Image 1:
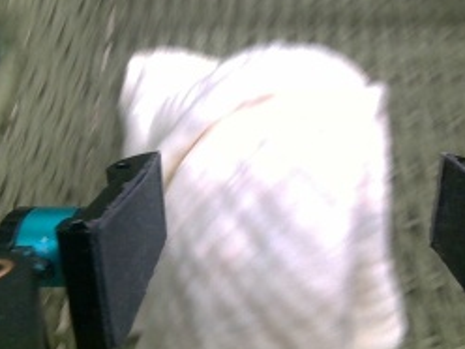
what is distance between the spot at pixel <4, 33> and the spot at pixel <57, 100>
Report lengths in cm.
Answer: 3.8
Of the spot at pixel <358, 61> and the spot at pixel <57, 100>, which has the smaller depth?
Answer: spot at pixel <57, 100>
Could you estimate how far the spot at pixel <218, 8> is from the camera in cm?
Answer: 21.4
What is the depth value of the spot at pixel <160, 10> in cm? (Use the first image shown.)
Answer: 21.7
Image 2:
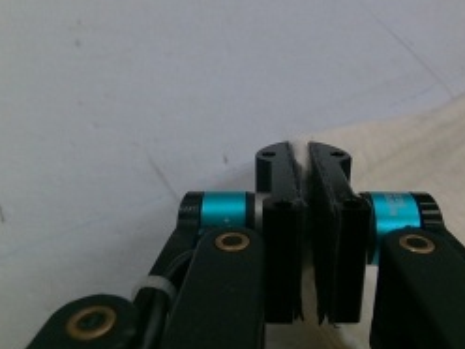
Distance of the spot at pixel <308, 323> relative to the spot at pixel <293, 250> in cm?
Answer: 2.9
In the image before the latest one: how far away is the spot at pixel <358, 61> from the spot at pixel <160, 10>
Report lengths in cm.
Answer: 10.8
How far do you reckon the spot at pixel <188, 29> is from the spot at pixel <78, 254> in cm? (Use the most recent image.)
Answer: 10.4
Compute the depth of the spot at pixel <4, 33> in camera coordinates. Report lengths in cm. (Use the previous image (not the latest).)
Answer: 12.3
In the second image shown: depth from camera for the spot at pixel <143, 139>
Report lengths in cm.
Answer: 13.4
